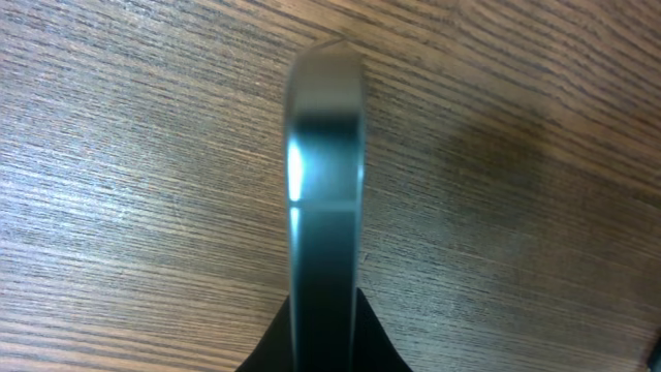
> quick q: the point at (149, 95) under 20 cm from the cam? Yes or no?
Yes.
> quick q: the point at (209, 159) under 6 cm from the cam? Yes or no?
No.
> quick q: the point at (179, 185) under 20 cm from the cam? Yes or no?
Yes.
> quick q: the point at (513, 59) under 20 cm from the cam? Yes or no?
Yes.
> quick q: the point at (88, 22) under 4 cm from the cam? Yes or no?
No.
> quick q: the point at (442, 118) under 8 cm from the cam? Yes or no?
No.
